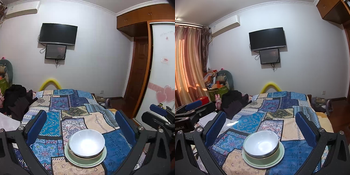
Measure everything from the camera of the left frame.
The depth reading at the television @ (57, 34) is 124.9cm.
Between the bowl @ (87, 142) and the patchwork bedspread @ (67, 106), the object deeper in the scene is the patchwork bedspread.
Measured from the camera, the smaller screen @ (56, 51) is 135.2cm away.
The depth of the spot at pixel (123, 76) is 224.6cm.
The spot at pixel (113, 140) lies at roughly 38.7cm from the camera.
